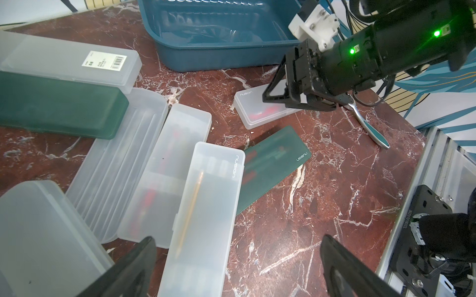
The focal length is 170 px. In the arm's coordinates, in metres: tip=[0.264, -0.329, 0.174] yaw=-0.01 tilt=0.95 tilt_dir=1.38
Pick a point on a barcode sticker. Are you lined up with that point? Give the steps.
Barcode sticker: pixel (100, 60)
Going straight down, the gripper lands at: (213, 238)
Error right in the picture: about -0.191 m
Error up in the picture: about 0.235 m
Picture right, in the arm's axes = (cos(yaw), sin(yaw)) = (cos(-0.01), sin(-0.01)) = (1.000, -0.010)
Picture up, in the arm's axes = (-sin(yaw), cos(yaw)) = (0.010, 1.000)
Move = error right * picture right + error up * picture up = -0.191 * (1.000, -0.010) + 0.235 * (0.010, 1.000) = (-0.189, 0.237) m
Target = tip + move = (0.264, -0.329) + (-0.189, 0.237) = (0.075, -0.092) m
Distance to move = sqrt((-0.189)^2 + 0.237^2) = 0.303 m
Lined up (within 0.02 m)? 0.303 >= 0.02, so no
